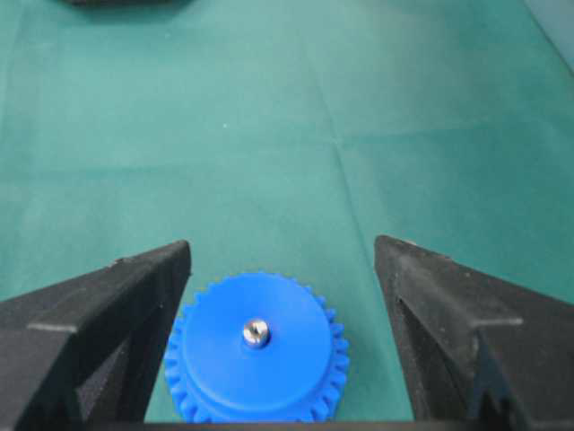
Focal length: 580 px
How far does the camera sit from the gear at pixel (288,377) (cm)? Around 26.4 centimetres
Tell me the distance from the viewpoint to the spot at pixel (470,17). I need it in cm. Around 50.5 centimetres
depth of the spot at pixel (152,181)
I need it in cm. Around 38.4 centimetres
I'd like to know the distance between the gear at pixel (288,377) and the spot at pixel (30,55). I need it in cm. Around 34.6 centimetres
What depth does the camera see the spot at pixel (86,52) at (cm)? Around 46.2 centimetres
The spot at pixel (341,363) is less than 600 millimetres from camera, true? Yep
